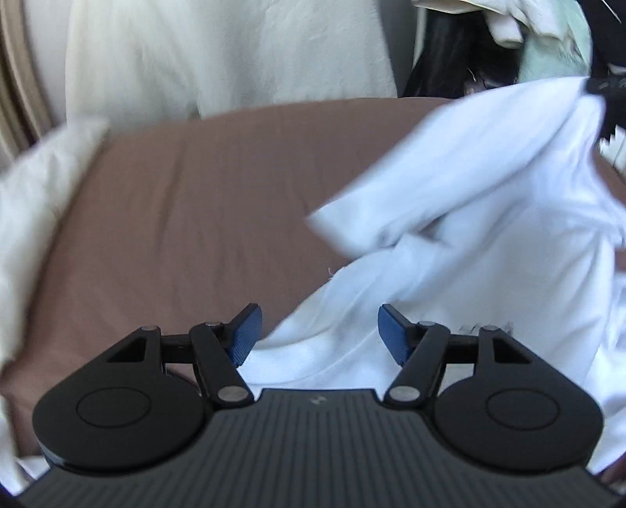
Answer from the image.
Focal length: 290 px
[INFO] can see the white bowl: NO
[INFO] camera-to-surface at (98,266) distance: 24.3 cm
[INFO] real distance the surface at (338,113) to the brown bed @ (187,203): 27.0 cm
